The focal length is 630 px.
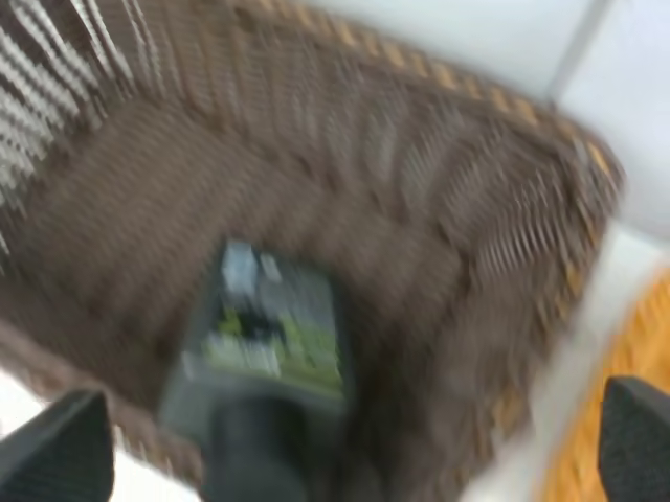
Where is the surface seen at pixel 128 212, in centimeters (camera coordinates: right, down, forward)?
(-12.8, -2.6, 39.3)

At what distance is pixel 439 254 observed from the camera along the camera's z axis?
1.235 ft

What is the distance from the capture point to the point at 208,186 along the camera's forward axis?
398 mm

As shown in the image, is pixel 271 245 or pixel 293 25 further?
pixel 271 245

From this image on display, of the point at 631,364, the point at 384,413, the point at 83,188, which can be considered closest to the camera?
the point at 631,364

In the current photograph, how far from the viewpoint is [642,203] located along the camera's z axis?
0.36 metres

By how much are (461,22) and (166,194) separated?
0.662 ft

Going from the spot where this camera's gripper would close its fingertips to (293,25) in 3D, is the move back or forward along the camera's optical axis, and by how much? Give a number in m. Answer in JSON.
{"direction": "forward", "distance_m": 0.191}

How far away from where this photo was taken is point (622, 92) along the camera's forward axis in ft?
1.06

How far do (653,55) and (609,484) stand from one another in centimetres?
25.3

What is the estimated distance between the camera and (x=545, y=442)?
322 millimetres

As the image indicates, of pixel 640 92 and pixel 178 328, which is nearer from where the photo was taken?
pixel 640 92

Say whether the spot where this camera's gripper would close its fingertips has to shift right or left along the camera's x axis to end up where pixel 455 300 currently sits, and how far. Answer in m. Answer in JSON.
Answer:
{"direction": "right", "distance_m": 0.065}

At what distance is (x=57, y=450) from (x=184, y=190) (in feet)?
1.02

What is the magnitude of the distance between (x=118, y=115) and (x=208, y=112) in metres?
0.06

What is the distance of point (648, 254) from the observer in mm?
352

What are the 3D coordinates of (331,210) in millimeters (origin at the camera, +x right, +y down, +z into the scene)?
(-2, -28, 389)

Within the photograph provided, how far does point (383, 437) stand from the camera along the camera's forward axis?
33.5cm

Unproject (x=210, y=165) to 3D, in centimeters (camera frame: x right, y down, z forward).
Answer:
(-7.8, -5.7, 40.2)

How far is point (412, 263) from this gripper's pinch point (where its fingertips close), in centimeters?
26.0

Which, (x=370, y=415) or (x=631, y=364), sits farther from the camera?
(x=370, y=415)

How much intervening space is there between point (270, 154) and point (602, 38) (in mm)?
200

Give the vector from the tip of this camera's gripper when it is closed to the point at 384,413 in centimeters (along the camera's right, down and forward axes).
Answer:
(2.3, 5.5, 22.3)

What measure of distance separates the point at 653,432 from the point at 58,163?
1.275ft

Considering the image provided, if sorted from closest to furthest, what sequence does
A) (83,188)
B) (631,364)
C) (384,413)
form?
1. (631,364)
2. (384,413)
3. (83,188)

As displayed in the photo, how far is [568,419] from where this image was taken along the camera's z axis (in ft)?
1.07

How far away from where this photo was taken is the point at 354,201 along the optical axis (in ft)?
1.28
